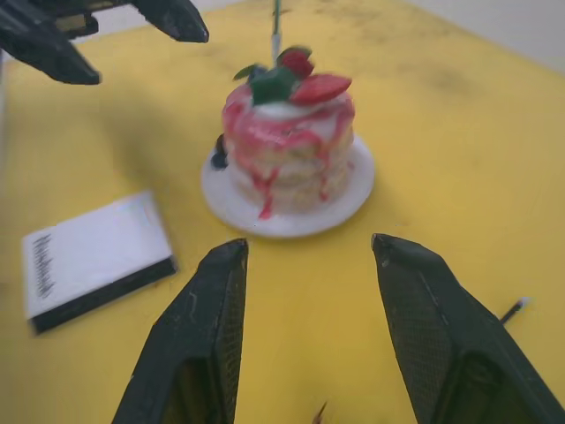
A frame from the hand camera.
Input: which way does the black strip at (81, 305) need to move to get to the cake at (287, 119)? left or right?
Output: right
Input: Using the cake at (287, 119) as the anchor, which vertical direction in the image is the black strip at (81, 305)? Answer up or down.
Output: down
Input: Quick check: is the cake at (287, 119) less than 4 centimeters wide? Yes or no?
Output: No
